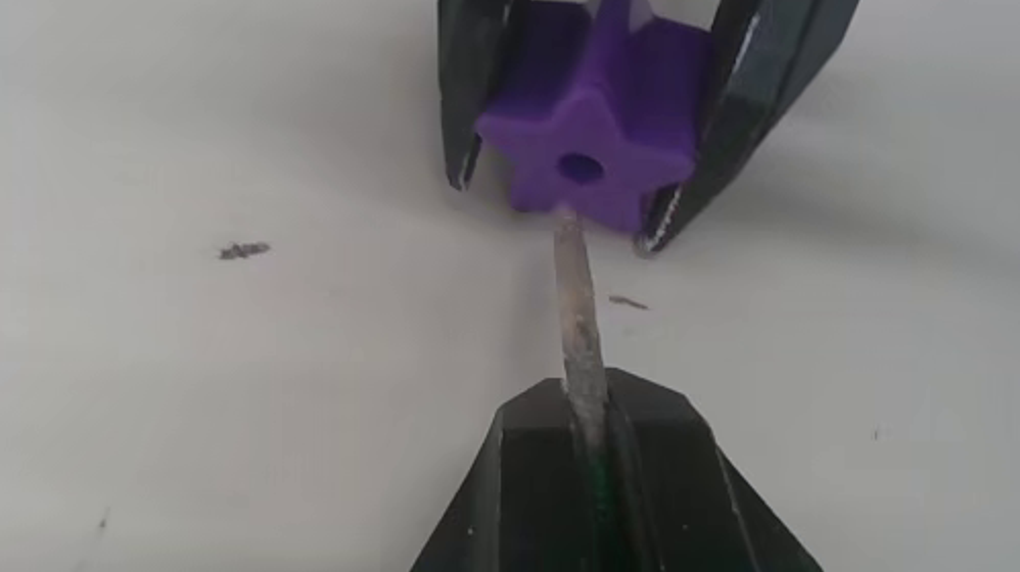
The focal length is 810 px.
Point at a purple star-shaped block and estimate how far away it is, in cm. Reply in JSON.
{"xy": [591, 148], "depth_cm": 11.5}
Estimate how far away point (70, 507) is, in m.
0.102
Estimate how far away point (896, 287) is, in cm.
13.3
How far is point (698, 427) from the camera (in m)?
0.077
